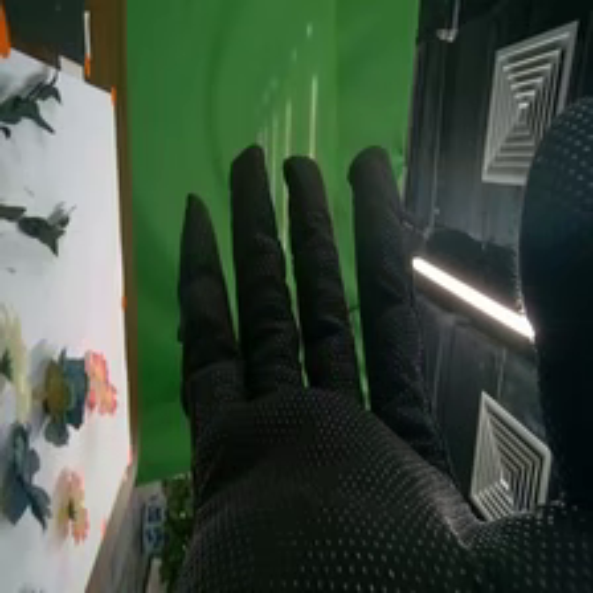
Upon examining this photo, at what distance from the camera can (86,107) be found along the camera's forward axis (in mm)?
351

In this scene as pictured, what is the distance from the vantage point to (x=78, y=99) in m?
0.331

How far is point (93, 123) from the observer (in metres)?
0.371

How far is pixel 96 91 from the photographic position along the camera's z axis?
381mm

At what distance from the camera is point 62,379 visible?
284 mm

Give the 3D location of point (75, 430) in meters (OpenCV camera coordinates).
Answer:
(-0.223, 0.076, 0.295)

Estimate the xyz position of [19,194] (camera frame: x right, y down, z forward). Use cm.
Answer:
(-22.5, -4.5, 23.9)

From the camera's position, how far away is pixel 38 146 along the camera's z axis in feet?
0.860

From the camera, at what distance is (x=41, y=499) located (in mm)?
242

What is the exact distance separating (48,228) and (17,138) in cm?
5.2

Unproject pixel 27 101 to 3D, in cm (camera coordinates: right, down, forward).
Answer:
(-22.5, -9.0, 24.6)

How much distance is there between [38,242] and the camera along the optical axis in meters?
0.261

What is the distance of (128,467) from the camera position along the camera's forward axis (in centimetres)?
50.2
